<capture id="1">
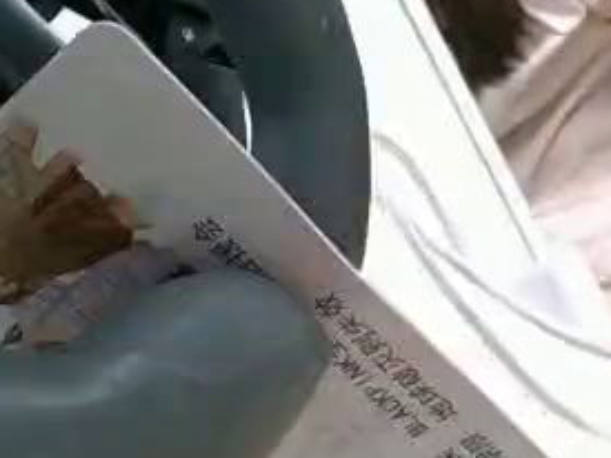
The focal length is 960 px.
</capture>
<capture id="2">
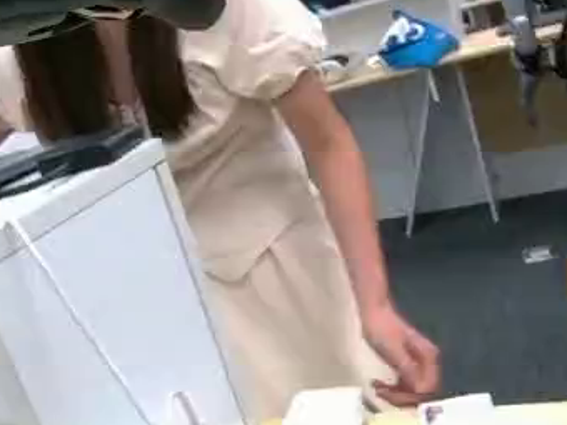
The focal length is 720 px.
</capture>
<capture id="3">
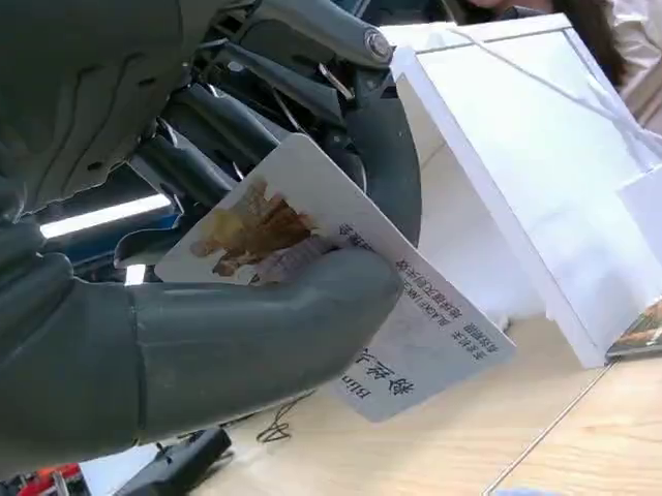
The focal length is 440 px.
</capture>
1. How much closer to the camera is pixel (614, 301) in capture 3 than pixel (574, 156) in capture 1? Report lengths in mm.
486 mm.
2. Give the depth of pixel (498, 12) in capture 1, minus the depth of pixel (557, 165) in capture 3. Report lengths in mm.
425 mm.
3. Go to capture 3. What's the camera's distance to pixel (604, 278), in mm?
271 mm.
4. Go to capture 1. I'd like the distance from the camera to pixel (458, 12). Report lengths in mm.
727 mm.
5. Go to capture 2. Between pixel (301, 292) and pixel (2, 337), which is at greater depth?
Pixel (301, 292).
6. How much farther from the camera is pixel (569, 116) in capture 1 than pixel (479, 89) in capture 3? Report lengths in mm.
460 mm.
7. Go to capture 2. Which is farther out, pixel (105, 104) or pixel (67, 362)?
Pixel (105, 104).
